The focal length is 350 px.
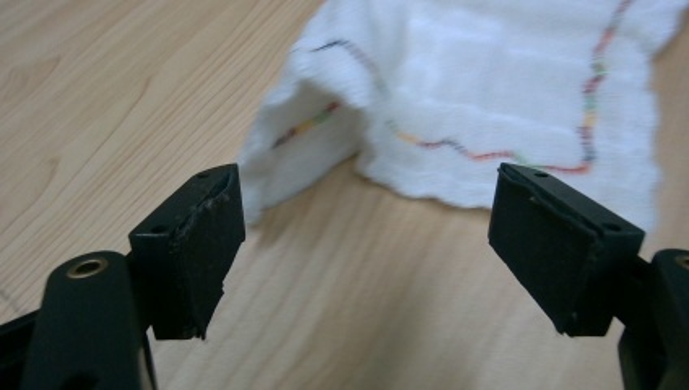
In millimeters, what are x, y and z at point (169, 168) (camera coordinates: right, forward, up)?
(-85, 172, 13)

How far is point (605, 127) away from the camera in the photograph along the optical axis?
0.561ft

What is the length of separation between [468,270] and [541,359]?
40 mm

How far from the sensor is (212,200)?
0.09 m

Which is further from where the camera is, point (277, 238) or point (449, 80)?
point (449, 80)

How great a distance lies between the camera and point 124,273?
0.07m

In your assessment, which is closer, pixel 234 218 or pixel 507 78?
pixel 234 218

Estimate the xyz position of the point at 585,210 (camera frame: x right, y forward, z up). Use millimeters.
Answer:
(52, 75, -3)

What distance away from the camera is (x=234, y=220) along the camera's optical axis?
9.8 centimetres

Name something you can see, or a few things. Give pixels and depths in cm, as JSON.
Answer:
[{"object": "curled-up cloth", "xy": [488, 82], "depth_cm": 18.6}]

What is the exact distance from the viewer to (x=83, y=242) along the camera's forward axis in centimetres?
15.7

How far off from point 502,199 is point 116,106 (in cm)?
20.0

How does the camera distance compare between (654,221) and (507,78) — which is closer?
(654,221)

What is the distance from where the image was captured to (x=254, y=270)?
14.8 cm

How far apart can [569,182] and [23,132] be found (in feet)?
0.91

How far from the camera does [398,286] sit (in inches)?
5.59

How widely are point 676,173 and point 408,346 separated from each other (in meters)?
0.15

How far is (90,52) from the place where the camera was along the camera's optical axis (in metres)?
0.21
